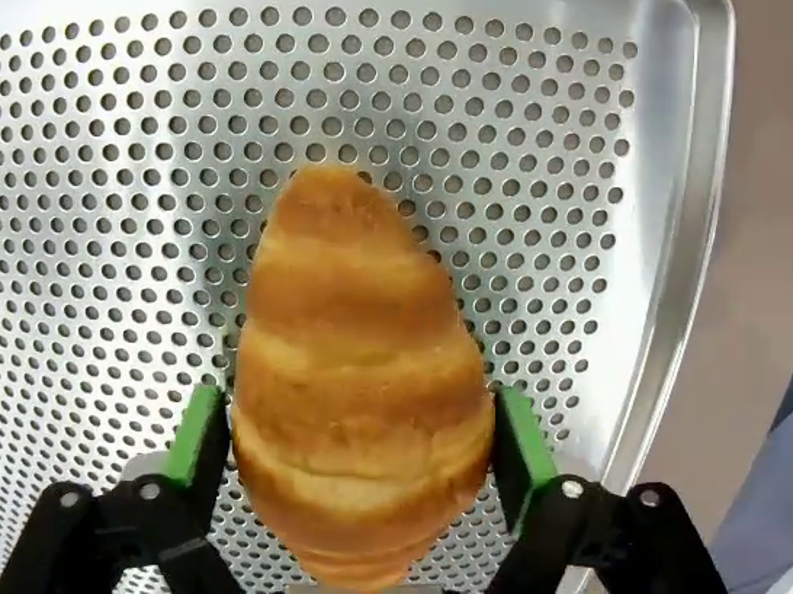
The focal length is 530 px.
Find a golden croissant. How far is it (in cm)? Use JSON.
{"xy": [363, 416], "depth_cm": 10.8}
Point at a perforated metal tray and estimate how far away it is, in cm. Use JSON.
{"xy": [112, 96], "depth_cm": 12.8}
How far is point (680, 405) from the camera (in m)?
0.164
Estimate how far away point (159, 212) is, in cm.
13.8
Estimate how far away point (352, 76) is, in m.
0.127
